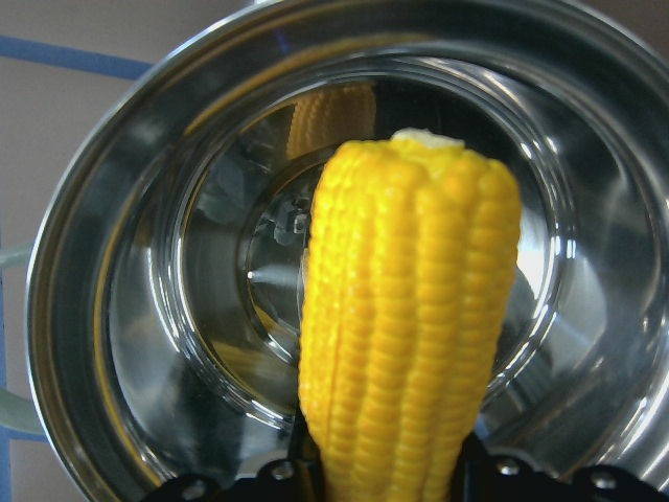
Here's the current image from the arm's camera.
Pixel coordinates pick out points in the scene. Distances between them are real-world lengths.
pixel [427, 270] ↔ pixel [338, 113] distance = 12.1 centimetres
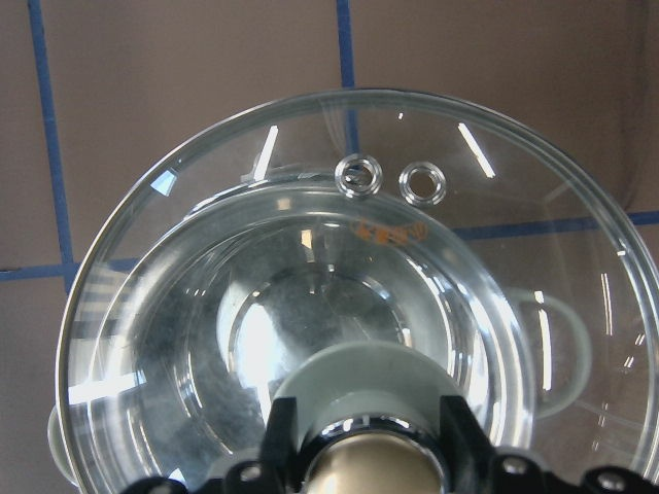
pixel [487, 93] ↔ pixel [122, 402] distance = 31.2 centimetres
